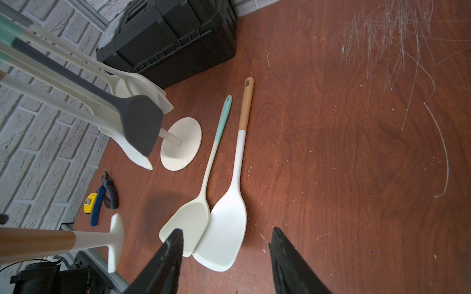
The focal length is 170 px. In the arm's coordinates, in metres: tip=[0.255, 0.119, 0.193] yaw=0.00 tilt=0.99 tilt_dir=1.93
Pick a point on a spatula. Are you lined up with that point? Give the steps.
Spatula: at (190, 218)
Spot straight below the gripper: (289, 232)
Offset right in the image ≈ -0.171 m
Offset up in the image ≈ 0.019 m
Image right, in the arm's axes = (cos(yaw), sin(yaw)) = (cos(0.00), sin(0.00)) = (1.000, 0.000)
Image up, in the arm's axes = (-sin(yaw), cos(yaw)) = (0.000, 1.000)
Move = offset right × image right + offset up × image up = -0.171 × (1.000, 0.000) + 0.019 × (0.000, 1.000) = (-0.171, 0.019) m
Goal = tip + move = (0.255, 0.119) + (-0.171, 0.019) = (0.084, 0.138) m
Distance to move = √((-0.171)² + 0.019²) = 0.172 m
Lined up (within 0.02 m)? 0.172 ≥ 0.02, so no
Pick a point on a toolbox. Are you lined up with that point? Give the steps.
Toolbox: at (172, 38)
Spot straight below the gripper: (289, 232)
Offset right in the image ≈ -0.185 m
Offset up in the image ≈ 0.381 m
Image right, in the arm's axes = (cos(yaw), sin(yaw)) = (cos(0.00), sin(0.00)) = (1.000, 0.000)
Image up, in the arm's axes = (-sin(yaw), cos(yaw)) = (0.000, 1.000)
Move = offset right × image right + offset up × image up = -0.185 × (1.000, 0.000) + 0.381 × (0.000, 1.000) = (-0.185, 0.381) m
Goal = tip + move = (0.255, 0.119) + (-0.185, 0.381) = (0.070, 0.500) m
Distance to move = √((-0.185)² + 0.381²) = 0.424 m
Lined up (within 0.02 m)? 0.424 ≥ 0.02, so no
